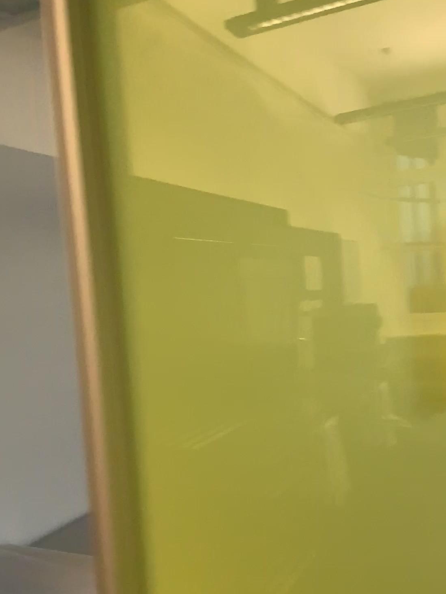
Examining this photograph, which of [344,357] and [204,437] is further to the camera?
[204,437]

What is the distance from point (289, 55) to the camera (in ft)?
2.85

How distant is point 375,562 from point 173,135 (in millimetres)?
657

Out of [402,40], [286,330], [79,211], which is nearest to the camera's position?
[402,40]

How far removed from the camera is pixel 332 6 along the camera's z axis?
839 millimetres

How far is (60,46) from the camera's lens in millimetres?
972

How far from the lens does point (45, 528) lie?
216cm

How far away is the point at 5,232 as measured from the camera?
2198 millimetres

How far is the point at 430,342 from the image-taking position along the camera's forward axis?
31.3 inches

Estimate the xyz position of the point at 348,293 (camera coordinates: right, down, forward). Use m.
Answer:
(0.16, 0.00, 0.84)

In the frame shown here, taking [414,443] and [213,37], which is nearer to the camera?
[414,443]

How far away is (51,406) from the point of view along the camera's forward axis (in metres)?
2.25

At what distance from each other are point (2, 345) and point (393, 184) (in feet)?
5.33

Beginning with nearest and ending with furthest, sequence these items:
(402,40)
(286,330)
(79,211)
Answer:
(402,40) → (286,330) → (79,211)

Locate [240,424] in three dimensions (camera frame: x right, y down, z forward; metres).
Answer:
(0.03, 0.18, 0.93)

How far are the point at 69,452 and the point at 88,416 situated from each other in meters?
1.33

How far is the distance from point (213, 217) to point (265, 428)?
0.31 metres

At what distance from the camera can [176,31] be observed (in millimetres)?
946

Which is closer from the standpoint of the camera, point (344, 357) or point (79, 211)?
point (344, 357)

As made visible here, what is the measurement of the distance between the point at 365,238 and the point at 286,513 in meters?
0.39

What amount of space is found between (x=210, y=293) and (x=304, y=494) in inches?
12.3

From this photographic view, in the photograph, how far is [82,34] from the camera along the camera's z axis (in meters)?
0.96

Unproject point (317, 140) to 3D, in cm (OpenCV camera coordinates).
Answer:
(12, -21, 86)
